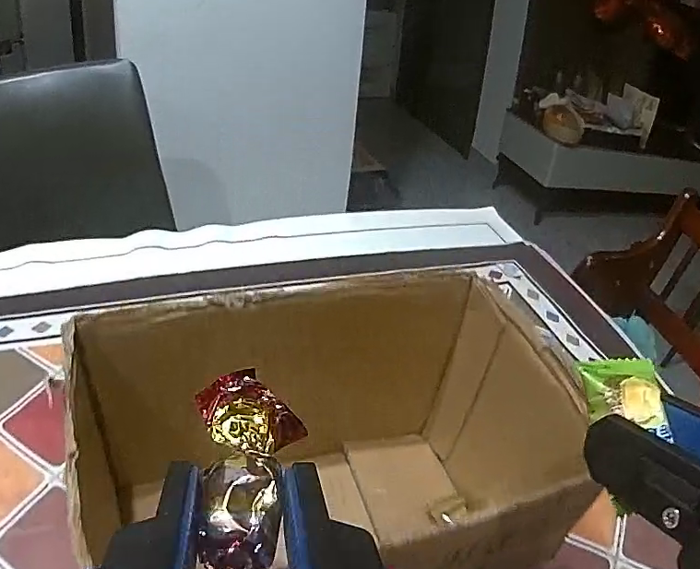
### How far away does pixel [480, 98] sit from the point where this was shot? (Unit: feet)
Approx. 9.0 ft.

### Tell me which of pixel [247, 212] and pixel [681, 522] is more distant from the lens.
Pixel [247, 212].

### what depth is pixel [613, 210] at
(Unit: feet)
Approx. 8.7 ft.

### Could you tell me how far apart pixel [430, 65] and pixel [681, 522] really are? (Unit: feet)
Approx. 11.1 ft.

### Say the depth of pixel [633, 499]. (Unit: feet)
Approx. 0.4 ft.

